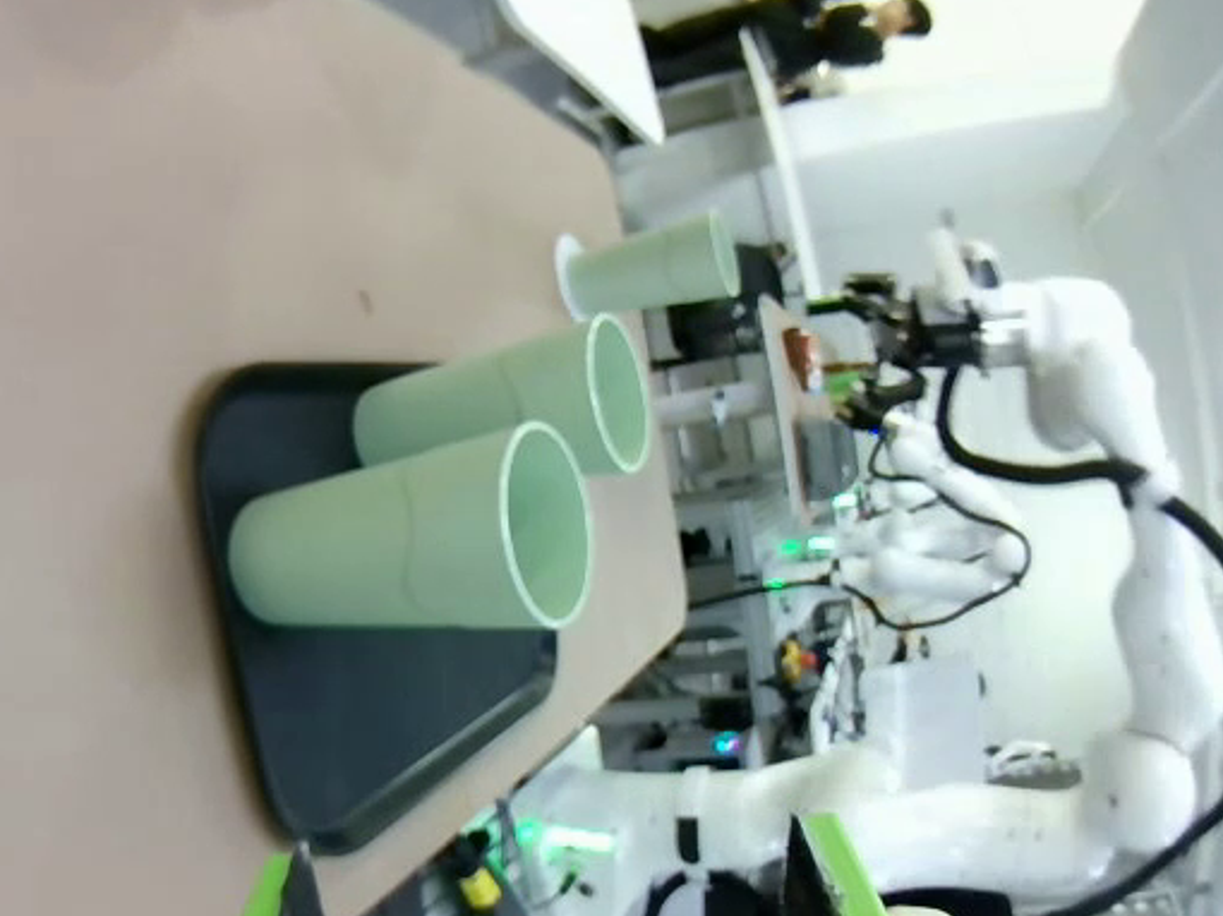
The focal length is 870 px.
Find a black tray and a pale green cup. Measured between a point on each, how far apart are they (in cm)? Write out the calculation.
Black tray: pixel (363, 718), depth ~ 49.1 cm
Pale green cup: pixel (464, 533), depth ~ 33.3 cm
Difference across the image ~ 12.4 cm
Depth difference = 49.1 - 33.3 = 15.8 cm
Straight-line distance = sqrt(difference across the image**2 + depth difference**2) = sqrt(12.4**2 + 15.8**2) = 20.1 cm
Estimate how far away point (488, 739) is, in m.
0.58
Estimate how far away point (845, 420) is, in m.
2.17
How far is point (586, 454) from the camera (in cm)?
44.0
